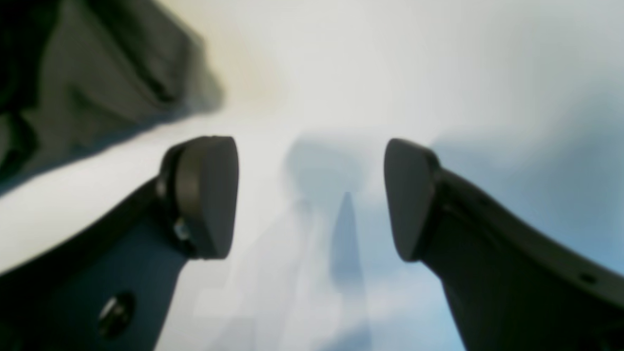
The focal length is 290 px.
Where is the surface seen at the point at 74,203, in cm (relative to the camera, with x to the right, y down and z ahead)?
(-12.2, 1.4, 14.4)

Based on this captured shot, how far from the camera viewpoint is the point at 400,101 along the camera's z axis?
0.163 meters

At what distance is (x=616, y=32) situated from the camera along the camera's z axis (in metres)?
0.176

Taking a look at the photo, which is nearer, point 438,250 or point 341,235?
point 438,250

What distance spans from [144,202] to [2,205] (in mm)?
132

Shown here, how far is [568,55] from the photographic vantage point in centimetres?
17.4

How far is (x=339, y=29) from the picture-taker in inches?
6.04

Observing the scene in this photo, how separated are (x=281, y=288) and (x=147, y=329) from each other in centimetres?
10.4

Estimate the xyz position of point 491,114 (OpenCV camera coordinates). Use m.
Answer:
(0.105, -0.036, 0.172)

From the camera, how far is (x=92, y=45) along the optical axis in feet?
0.436

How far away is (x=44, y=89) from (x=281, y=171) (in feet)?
0.397

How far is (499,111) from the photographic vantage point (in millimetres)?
172

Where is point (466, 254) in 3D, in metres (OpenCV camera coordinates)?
(0.038, 0.019, 0.071)

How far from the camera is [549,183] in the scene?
0.183 metres

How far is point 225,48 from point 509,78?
161mm

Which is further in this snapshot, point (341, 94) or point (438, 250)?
point (341, 94)

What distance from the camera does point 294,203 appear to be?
6.37 inches

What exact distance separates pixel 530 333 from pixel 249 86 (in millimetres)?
143

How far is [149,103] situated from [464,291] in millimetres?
150

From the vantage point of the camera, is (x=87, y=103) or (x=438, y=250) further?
(x=87, y=103)

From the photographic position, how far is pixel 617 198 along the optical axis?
0.191m
